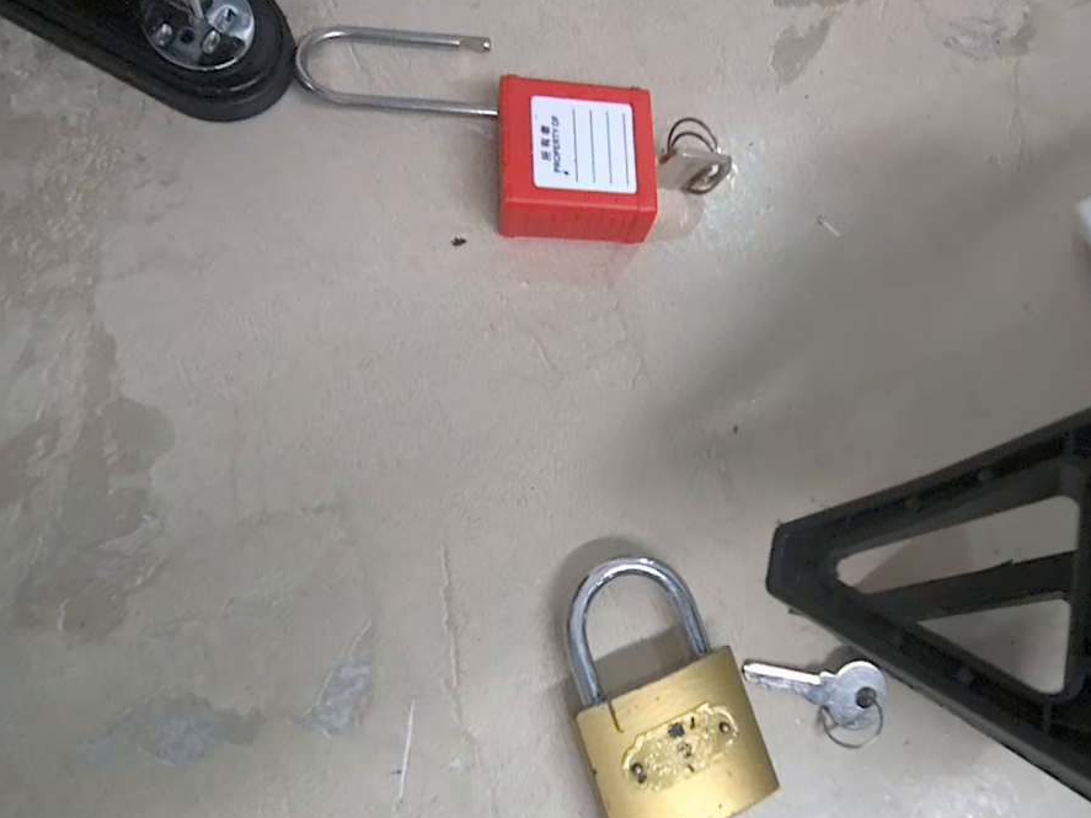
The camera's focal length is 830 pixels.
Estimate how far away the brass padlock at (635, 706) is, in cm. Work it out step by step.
Physical size ≈ 4.6 cm
Edges: (578, 727), (738, 671)
Size in the image = √((738 - 578)² + (727 - 671)²) = 170 px
Depth = focal length × physical size / size in the image = 830 × 4.6 / 170 = 22.5 cm
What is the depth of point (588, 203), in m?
0.238
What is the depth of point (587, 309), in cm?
25.3
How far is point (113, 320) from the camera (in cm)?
21.9
